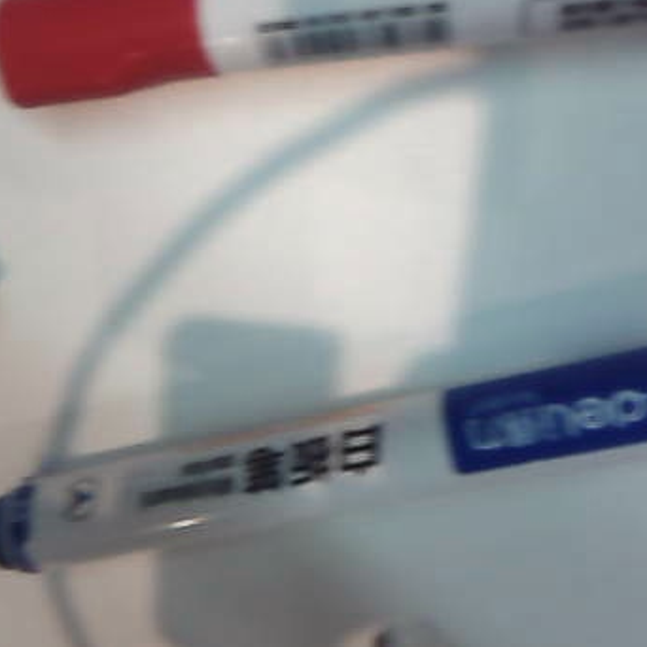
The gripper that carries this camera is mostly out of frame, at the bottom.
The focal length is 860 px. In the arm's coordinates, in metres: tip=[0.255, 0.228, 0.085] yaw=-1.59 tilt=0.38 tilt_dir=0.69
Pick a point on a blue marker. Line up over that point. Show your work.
Blue marker: at (405, 462)
Spot straight below the gripper: (268, 499)
Gap right in the picture ~ 0.020 m
Gap up in the picture ~ 0.008 m
Picture right, in the arm's axes = (cos(yaw), sin(yaw)) = (cos(-1.59), sin(-1.59)) = (-0.019, -1.000)
Picture up, in the arm's axes = (-sin(yaw), cos(yaw)) = (1.000, -0.019)
Move = gap right * picture right + gap up * picture up = 0.020 * (-0.019, -1.000) + 0.008 * (1.000, -0.019) = (0.008, -0.020) m
New position = tip + move = (0.255, 0.228) + (0.008, -0.020) = (0.263, 0.208) m
Distance to move = sqrt(0.008**2 + (-0.020)**2) = 0.022 m
Already lined up (within 0.02 m)? 0.022 >= 0.02, so no
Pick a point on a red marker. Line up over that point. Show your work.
Red marker: at (405, 16)
Spot straight below the gripper: (268, 499)
Gap right in the picture ~ 0.017 m
Gap up in the picture ~ 0.068 m
Picture right, in the arm's axes = (cos(yaw), sin(yaw)) = (cos(-1.59), sin(-1.59)) = (-0.019, -1.000)
Picture up, in the arm's axes = (-sin(yaw), cos(yaw)) = (1.000, -0.019)
Move = gap right * picture right + gap up * picture up = 0.017 * (-0.019, -1.000) + 0.068 * (1.000, -0.019) = (0.068, -0.018) m
New position = tip + move = (0.255, 0.228) + (0.068, -0.018) = (0.323, 0.210) m
Distance to move = sqrt(0.068**2 + (-0.018)**2) = 0.070 m
Already lined up (within 0.02 m)? 0.070 >= 0.02, so no
